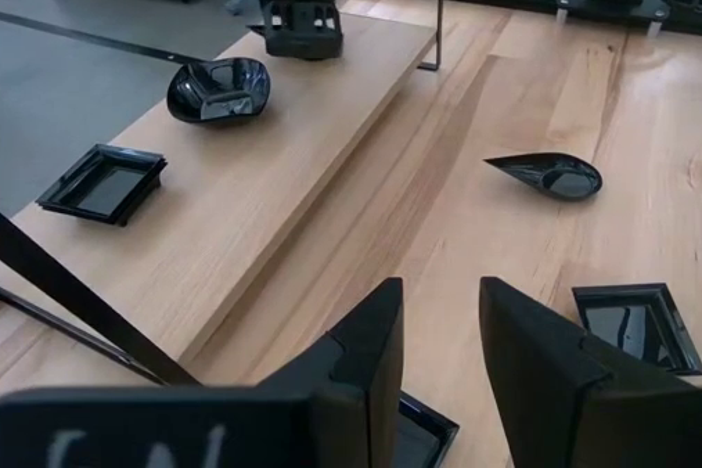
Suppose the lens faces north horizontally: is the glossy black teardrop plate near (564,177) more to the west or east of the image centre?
east
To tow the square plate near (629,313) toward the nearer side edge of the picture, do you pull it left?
no
